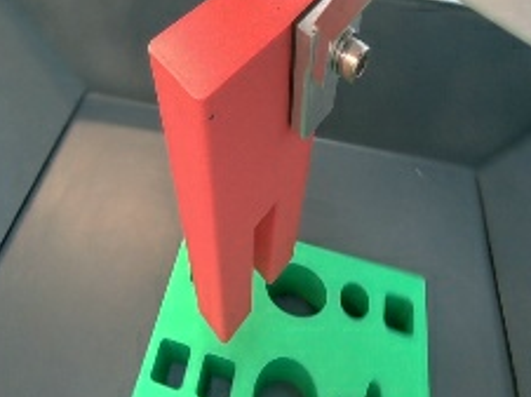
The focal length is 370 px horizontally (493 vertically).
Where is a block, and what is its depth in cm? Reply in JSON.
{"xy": [355, 344], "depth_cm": 31.1}
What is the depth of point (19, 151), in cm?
43.6
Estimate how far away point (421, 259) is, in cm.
40.6
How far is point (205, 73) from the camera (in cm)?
10.4
